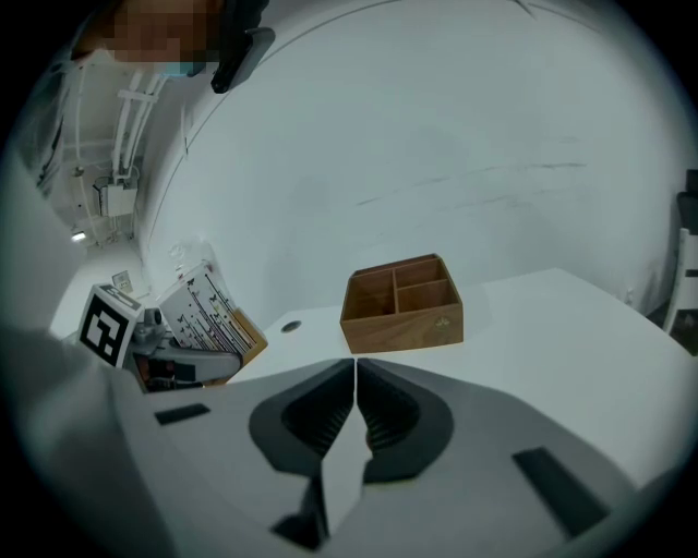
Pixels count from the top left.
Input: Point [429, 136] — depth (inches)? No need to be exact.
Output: 16 inches
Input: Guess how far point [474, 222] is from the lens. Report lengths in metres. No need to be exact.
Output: 0.47 metres
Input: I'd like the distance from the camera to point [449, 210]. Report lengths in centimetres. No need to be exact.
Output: 48 centimetres
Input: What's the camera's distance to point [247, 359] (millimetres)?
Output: 177 millimetres
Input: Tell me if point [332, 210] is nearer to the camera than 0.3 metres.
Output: No
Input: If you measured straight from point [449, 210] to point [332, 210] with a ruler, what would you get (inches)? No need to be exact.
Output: 17 inches
